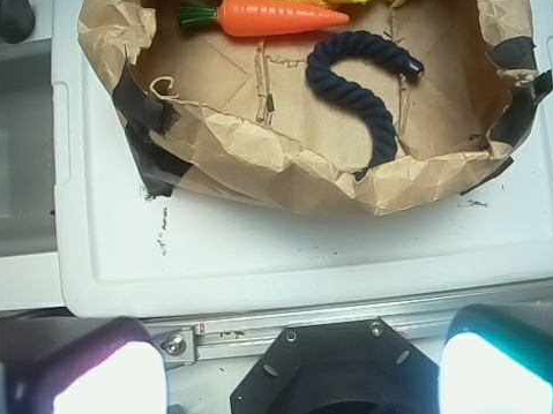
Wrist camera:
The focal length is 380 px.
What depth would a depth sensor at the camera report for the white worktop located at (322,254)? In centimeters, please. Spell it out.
thirty centimetres
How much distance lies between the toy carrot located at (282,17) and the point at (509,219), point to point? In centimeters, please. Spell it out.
twenty-four centimetres
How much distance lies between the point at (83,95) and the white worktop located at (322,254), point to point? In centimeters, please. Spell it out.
twenty-four centimetres
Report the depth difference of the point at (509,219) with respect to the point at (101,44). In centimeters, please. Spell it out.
ten centimetres
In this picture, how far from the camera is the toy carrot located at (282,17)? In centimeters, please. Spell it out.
twenty-seven centimetres
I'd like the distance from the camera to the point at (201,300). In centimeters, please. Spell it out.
thirty-one centimetres
